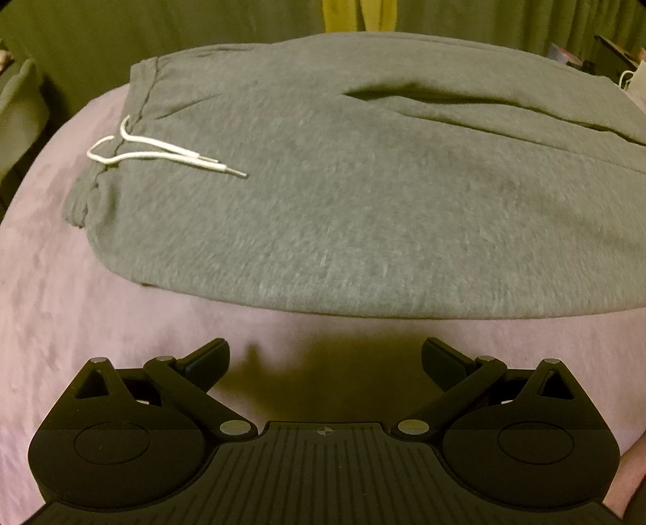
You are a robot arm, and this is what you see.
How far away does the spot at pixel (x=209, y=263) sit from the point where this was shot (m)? About 0.216 meters.
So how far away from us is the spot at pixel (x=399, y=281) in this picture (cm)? About 19.9 centimeters.
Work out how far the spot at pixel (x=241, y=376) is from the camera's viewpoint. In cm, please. About 18.7 centimeters.
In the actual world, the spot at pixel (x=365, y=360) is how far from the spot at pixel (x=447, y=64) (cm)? About 35.3 centimeters.
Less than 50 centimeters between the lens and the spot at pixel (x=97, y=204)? Yes.
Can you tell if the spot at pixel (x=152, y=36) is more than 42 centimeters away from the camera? Yes.
